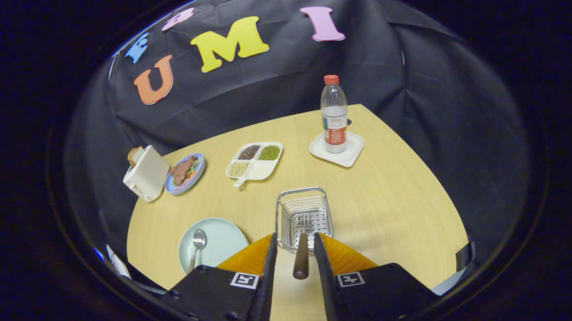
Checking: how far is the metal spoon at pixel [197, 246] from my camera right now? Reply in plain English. From the look of it, the metal spoon at pixel [197, 246] is 257 millimeters from the camera.
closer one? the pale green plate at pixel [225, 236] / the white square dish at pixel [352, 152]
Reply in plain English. Between the white square dish at pixel [352, 152] and the pale green plate at pixel [225, 236], the nearer to the camera turns out to be the pale green plate.
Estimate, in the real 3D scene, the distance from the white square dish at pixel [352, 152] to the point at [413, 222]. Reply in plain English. Straight-line distance, the white square dish at pixel [352, 152] to the point at [413, 222]: 263 millimeters.
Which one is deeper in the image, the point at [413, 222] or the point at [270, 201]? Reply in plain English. Given the point at [270, 201] and the point at [413, 222], the farther one from the lens is the point at [270, 201].
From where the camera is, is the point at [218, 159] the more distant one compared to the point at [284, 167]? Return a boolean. True
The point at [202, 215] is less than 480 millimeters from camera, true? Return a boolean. True
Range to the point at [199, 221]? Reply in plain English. From the look of it, the point at [199, 221] is 299 millimeters from the camera.
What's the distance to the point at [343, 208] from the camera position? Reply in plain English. The range from the camera to the point at [343, 208] is 280 millimeters.
